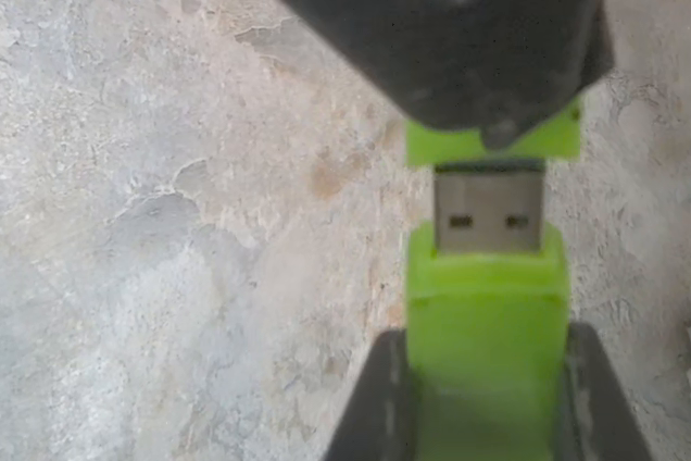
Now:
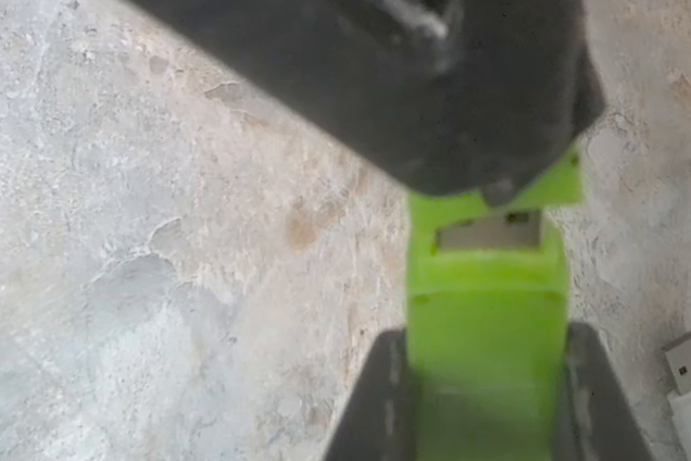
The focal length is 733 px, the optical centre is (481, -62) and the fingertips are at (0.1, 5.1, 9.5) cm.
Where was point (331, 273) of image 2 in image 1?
[355, 225]
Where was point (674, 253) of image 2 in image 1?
out of view
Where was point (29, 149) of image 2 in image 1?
[59, 80]
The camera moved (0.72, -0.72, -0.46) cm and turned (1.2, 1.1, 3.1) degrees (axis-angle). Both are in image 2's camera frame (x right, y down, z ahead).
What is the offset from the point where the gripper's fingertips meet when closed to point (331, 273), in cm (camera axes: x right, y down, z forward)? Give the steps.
Same point in image 1: (355, 225)
Lens distortion: small, but non-square pixels can throw off triangulation
Estimated depth ~ 20.7 cm
Right of the camera ~ -4.2 cm
Down from the camera ~ 8.8 cm
Offset = (right, down, depth) - fingertips = (-4.2, 8.8, 20.7) - (0.1, 5.1, 9.5) = (-4.3, 3.7, 11.2) cm
Between the fingers? no
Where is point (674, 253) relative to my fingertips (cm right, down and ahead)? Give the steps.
Same point in image 1: out of view, so can't triangulate
Estimated depth ~ 22.7 cm
Right of the camera ~ 6.0 cm
Down from the camera ~ 9.1 cm
Offset = (right, down, depth) - fingertips = (6.0, 9.1, 22.7) - (0.1, 5.1, 9.5) = (5.9, 4.0, 13.2) cm
Between the fingers? no
